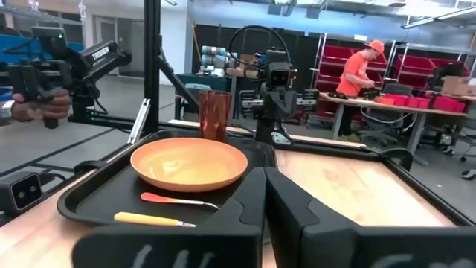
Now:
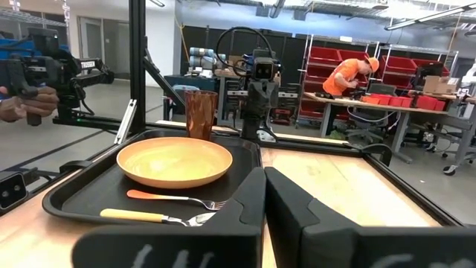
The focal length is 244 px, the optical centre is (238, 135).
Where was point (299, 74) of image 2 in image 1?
[311, 74]
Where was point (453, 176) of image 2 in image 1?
[472, 181]
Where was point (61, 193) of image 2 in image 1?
[75, 194]
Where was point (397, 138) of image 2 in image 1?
[412, 140]
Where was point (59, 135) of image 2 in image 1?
[74, 132]
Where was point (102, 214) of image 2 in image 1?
[116, 217]
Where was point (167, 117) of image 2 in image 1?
[178, 116]
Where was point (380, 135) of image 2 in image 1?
[394, 136]
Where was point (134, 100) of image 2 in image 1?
[147, 100]
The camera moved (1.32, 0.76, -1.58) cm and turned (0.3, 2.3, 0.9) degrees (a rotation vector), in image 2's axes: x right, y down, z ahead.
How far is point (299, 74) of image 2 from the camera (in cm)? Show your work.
Same point in image 1: (311, 74)
Lens distortion: small
With the camera's turn undone = (311, 74) rotated by (-0.3, -2.3, -0.9) degrees = (299, 75)
Disparity in y = 75 − 74 = 1 px, too small to triangulate
Estimated depth ≈ 379.5 cm
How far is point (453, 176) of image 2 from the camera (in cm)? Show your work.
Same point in image 1: (472, 181)
Lens distortion: small
With the camera's turn undone = (472, 181) rotated by (-0.3, -2.3, -0.9) degrees = (455, 177)
Disparity in x = 455 − 453 = 2 px, too small to triangulate
Estimated depth ≈ 280.3 cm
